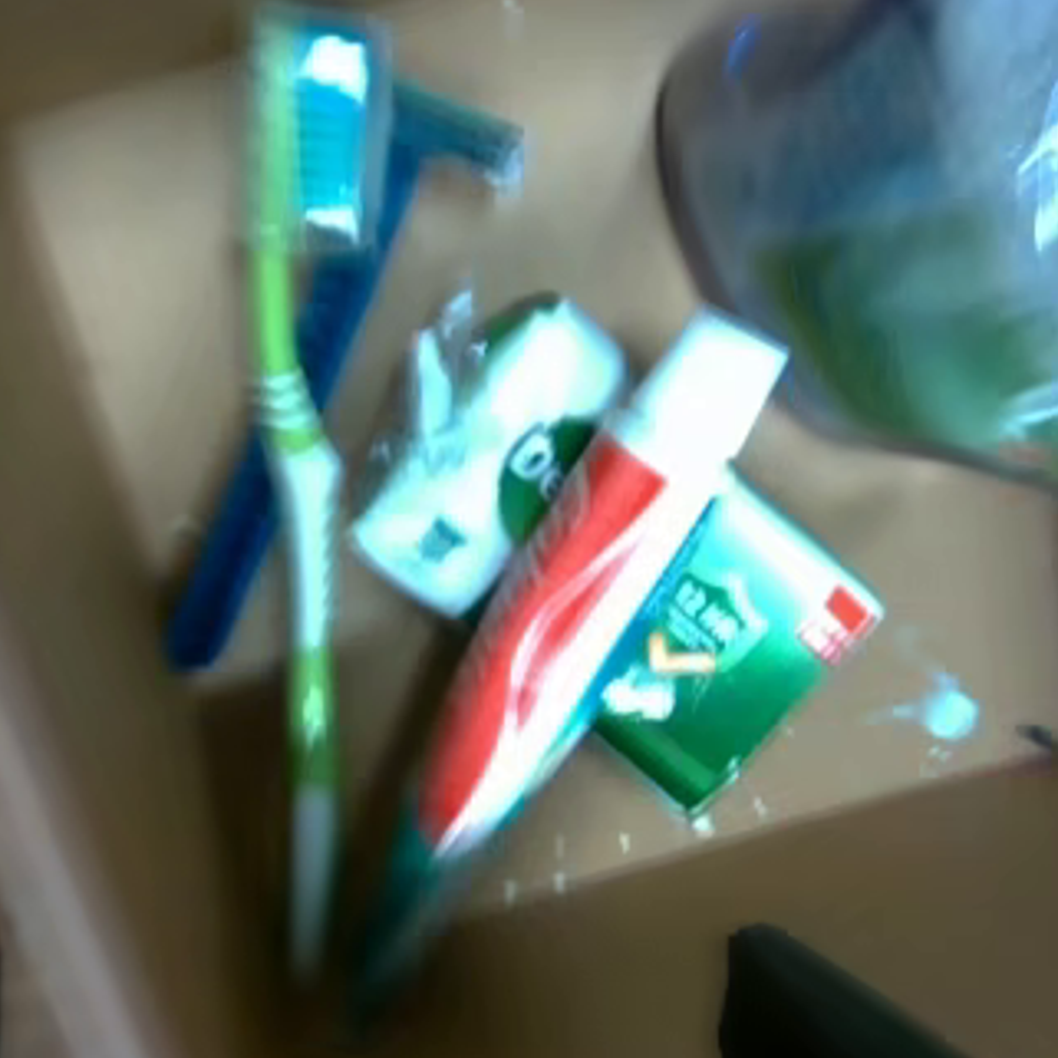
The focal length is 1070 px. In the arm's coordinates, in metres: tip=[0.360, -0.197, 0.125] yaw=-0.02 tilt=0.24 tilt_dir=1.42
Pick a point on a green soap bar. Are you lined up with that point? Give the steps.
Green soap bar: at (756, 614)
Going straight down, the gripper lands at: (346, 608)
Error right in the image: about 0.074 m
Error up in the image: about 0.007 m
Image right, in the arm's axes = (cos(yaw), sin(yaw)) = (cos(-0.02), sin(-0.02)) = (1.000, -0.020)
Image up, in the arm's axes = (-sin(yaw), cos(yaw)) = (0.020, 1.000)
Move = error right * image right + error up * image up = 0.074 * (1.000, -0.020) + 0.007 * (0.020, 1.000) = (0.074, 0.006) m
Goal = tip + move = (0.360, -0.197) + (0.074, 0.006) = (0.434, -0.191) m
Distance to move = sqrt(0.074^2 + 0.006^2) = 0.074 m
Lined up (within 0.02 m)? 0.074 >= 0.02, so no
